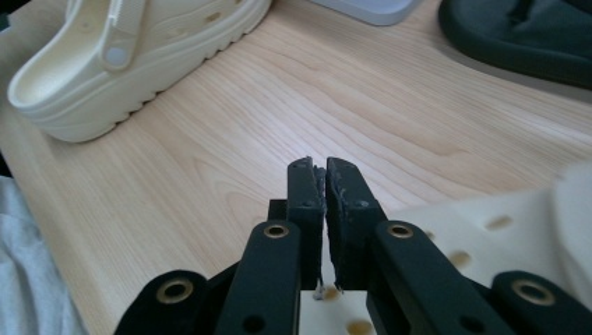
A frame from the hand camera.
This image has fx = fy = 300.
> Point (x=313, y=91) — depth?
Maybe 0.255 m.
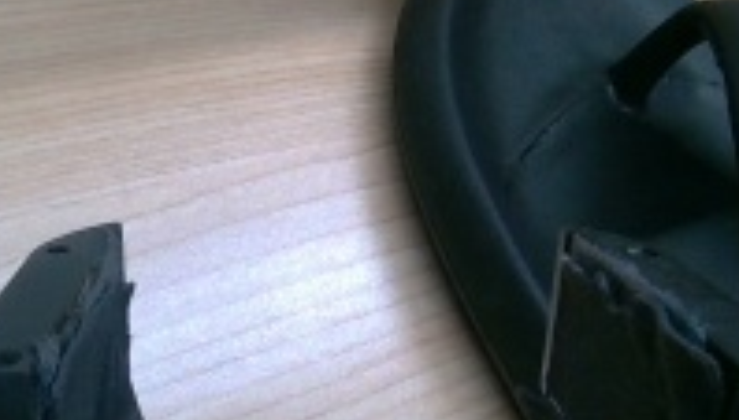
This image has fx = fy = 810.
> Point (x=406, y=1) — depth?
Maybe 0.210 m.
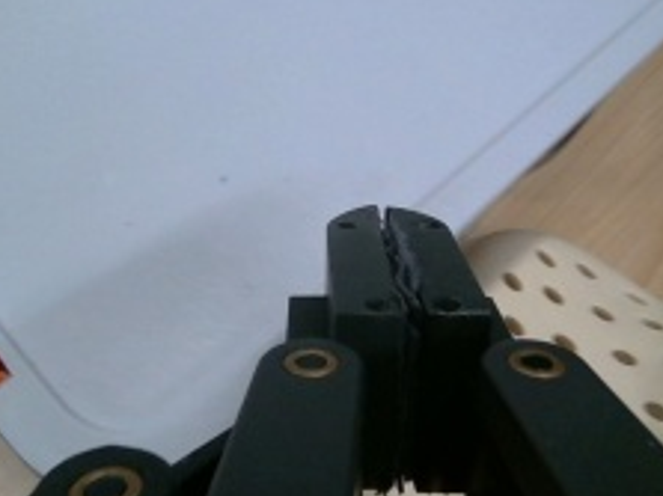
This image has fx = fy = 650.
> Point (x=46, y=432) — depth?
Maybe 0.099 m.
